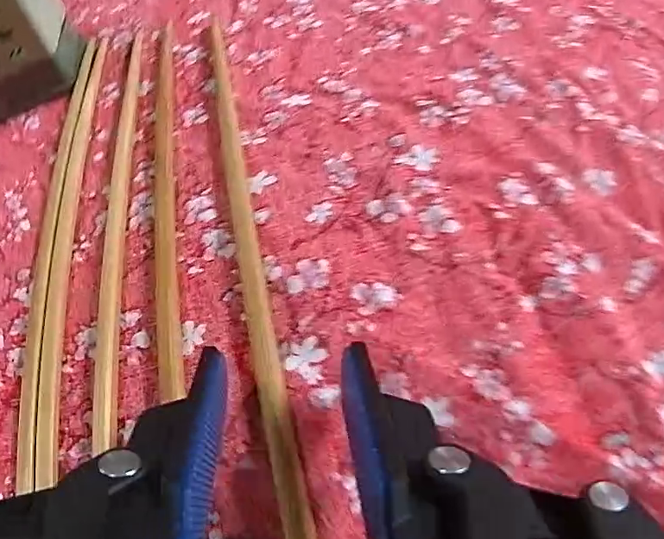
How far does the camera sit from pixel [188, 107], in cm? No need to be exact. 21 cm
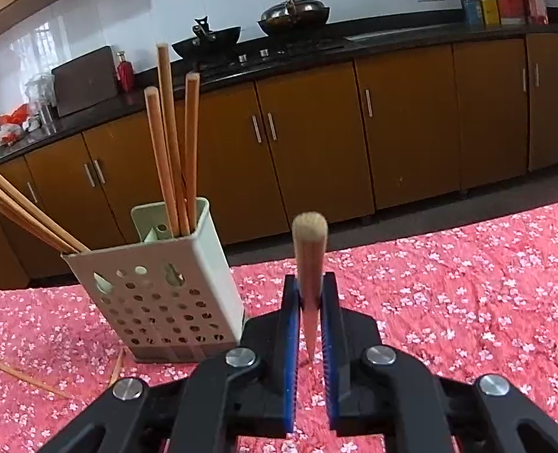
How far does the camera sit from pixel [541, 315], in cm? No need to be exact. 27 cm
